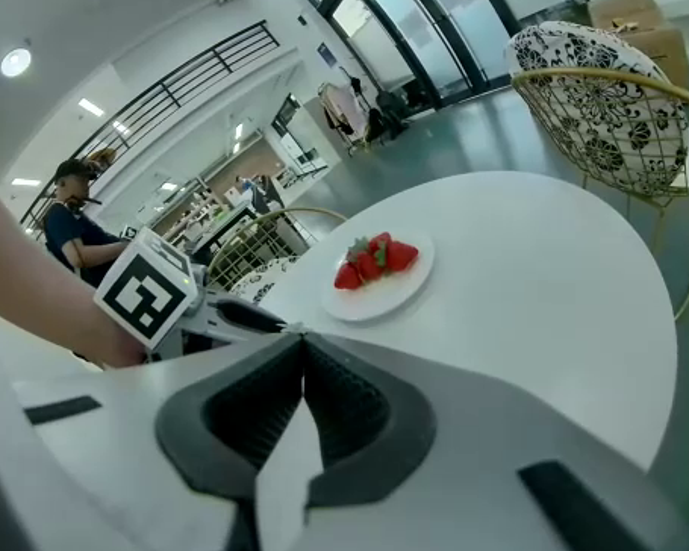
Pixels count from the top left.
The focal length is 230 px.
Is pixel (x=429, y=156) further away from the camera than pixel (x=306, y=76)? no
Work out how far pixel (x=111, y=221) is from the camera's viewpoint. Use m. around 2.93 metres
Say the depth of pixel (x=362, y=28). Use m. around 2.48 metres
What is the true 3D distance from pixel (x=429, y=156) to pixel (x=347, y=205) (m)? around 1.13 metres
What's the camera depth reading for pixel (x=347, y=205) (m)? around 2.80 metres
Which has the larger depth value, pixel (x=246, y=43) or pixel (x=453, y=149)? pixel (x=246, y=43)
